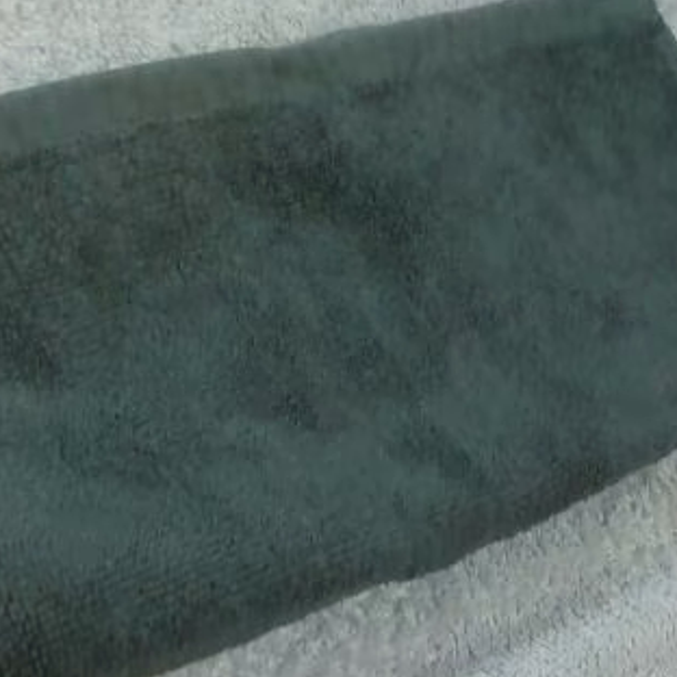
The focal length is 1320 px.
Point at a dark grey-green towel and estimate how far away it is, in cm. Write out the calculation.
Position in the image: (157, 359)
Edge pixels: (189, 59), (388, 580)
Span in the image = √((388 - 189)² + (580 - 59)²) = 558 px
Actual span ≈ 13.7 cm
Depth = focal length · actual span / span in the image = 1320 · 13.7 / 558 = 32.4 cm
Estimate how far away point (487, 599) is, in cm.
35.1
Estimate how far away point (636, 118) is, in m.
0.40
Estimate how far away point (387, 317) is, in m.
0.35
